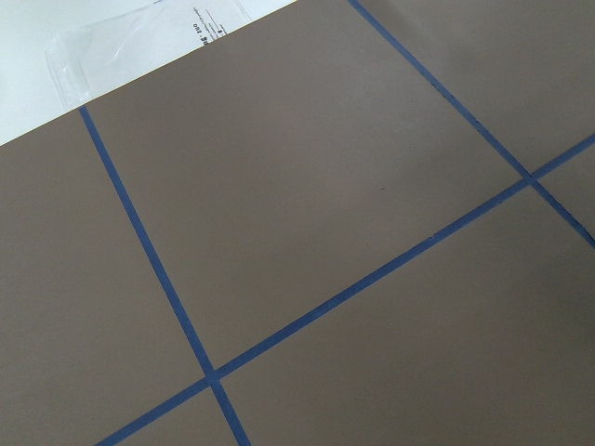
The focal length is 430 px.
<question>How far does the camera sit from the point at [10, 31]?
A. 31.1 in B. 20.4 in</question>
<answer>A.</answer>
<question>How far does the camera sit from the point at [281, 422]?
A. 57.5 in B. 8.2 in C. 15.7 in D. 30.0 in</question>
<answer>C.</answer>
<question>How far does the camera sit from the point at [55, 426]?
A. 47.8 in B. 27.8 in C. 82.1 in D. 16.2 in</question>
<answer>D.</answer>
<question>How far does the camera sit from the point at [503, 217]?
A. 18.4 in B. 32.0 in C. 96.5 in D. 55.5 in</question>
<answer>A.</answer>
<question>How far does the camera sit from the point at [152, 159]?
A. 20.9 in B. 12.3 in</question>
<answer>A.</answer>
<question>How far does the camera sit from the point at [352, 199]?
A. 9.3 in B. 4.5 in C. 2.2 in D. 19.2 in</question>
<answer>D.</answer>
